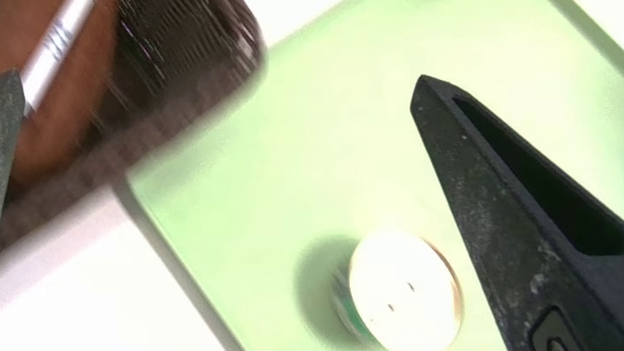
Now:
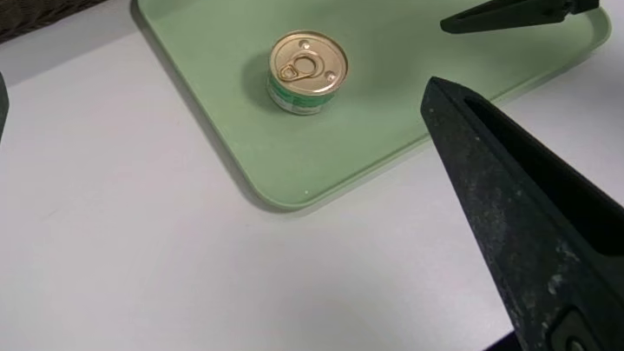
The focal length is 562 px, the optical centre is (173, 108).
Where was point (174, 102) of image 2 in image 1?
[207, 349]
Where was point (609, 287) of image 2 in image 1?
on the gripper
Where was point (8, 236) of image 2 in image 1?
out of view
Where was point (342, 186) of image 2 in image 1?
out of view
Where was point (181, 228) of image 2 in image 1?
out of view
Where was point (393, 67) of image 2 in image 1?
hidden
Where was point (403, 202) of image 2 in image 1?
out of view
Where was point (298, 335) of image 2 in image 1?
out of view
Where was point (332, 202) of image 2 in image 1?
out of view
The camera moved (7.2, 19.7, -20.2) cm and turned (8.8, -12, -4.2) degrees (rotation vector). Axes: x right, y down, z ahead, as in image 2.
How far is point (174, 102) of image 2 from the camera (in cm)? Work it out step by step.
Same point in image 1: (207, 349)
Lens distortion: small
Without the rotation = (207, 349) rotated by (-8.8, 12, 4.2) degrees = (313, 477)
Shift in y = 477 - 102 = 375 px
Pixels from centre = 477 - 108 = 369 px
Depth = (focal length × move down - pixels from centre × move ahead) / shift = (562 × 19.7 - 369 × (-20.2)) / 375 = (11071.4 - (-7453.8)) / 375 = 18525.2 / 375 = 49.4 cm
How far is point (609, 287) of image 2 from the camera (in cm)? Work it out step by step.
Same point in image 1: it moves with the camera, so can't triangulate
Depth by eye ≈ 7.0 cm
